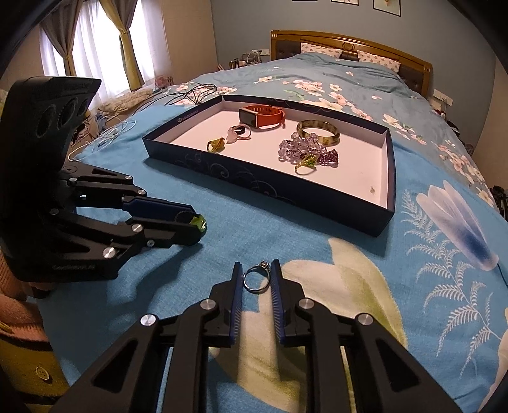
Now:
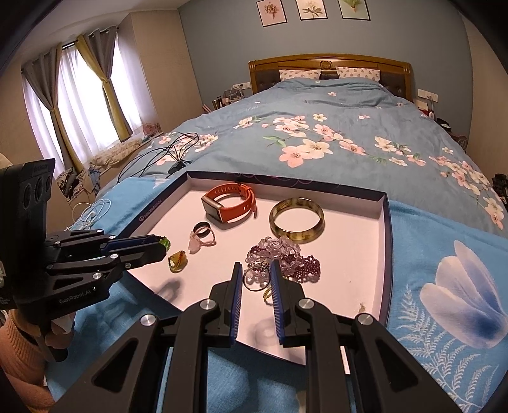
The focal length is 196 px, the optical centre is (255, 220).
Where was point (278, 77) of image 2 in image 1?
[299, 49]
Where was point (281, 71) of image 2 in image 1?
[302, 44]
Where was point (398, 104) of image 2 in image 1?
[412, 96]
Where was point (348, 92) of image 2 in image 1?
[365, 75]
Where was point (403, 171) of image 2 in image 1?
[405, 140]
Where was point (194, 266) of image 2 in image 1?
[231, 150]
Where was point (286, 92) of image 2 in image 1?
[305, 63]
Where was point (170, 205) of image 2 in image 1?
[203, 117]
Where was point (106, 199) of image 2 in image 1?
[130, 120]
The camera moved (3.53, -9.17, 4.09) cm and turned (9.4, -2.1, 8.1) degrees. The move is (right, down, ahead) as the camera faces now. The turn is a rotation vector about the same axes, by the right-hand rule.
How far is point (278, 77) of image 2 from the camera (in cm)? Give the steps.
Same point in image 1: (299, 49)
Lens distortion: too large to triangulate
Estimated depth ~ 168.6 cm
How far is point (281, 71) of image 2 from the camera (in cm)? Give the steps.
Same point in image 1: (302, 44)
Lens distortion: too large to triangulate
Estimated depth ~ 161.3 cm
